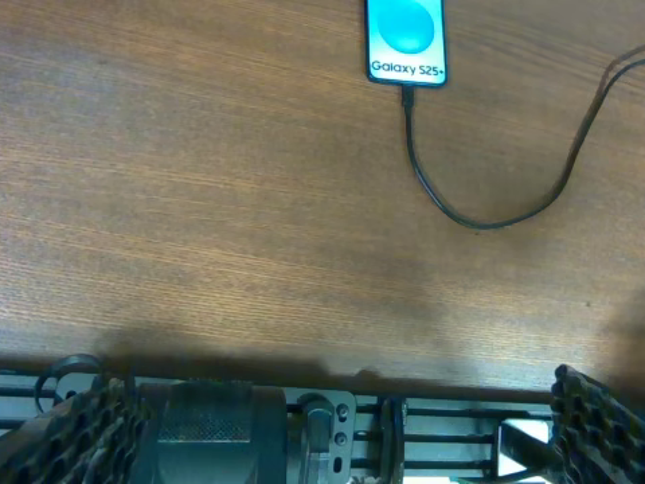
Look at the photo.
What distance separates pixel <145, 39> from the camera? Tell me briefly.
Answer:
35.6 cm or so.
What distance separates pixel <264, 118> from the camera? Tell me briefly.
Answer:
36.6 cm or so.
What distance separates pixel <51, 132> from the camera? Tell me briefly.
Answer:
33.5 cm or so.
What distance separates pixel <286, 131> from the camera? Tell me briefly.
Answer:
36.9 cm or so.
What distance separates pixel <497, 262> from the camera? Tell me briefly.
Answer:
39.1 cm or so.
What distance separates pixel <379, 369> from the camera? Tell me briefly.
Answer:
36.0 cm or so.
